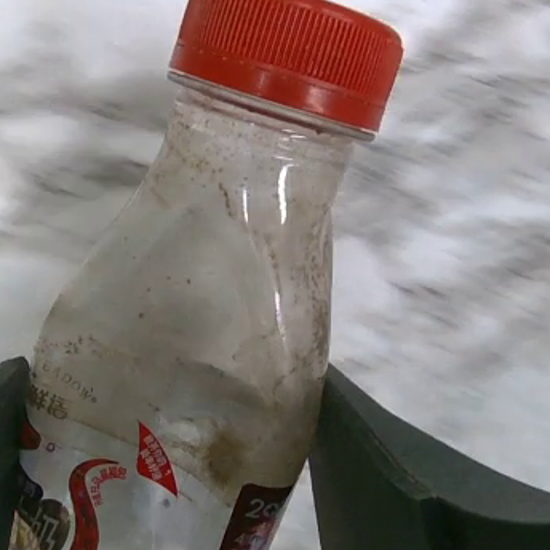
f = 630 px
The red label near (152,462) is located 1.5 in from the end effector's fingertips.
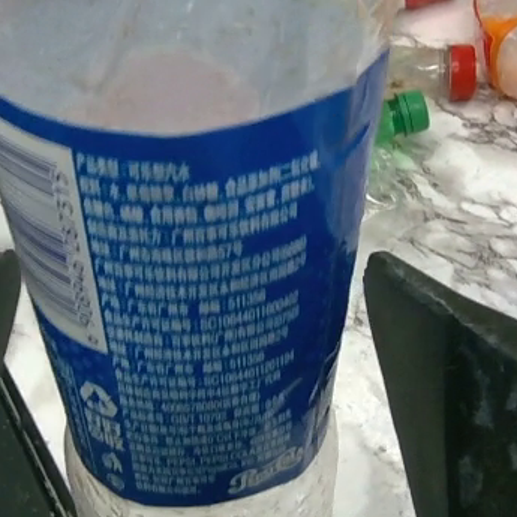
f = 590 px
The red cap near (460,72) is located 13.4 in from the end effector's fingertips.
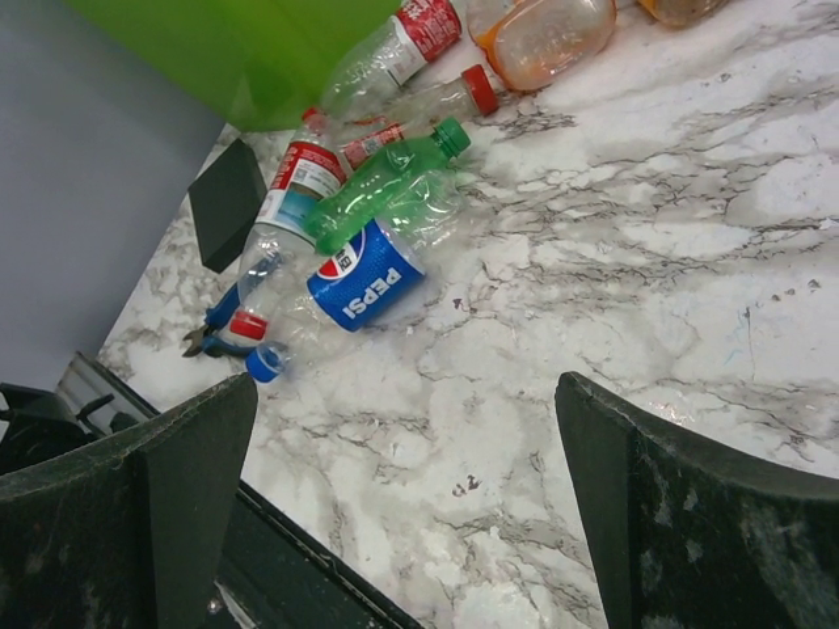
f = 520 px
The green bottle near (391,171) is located 12.1 in from the end effector's fingertips.
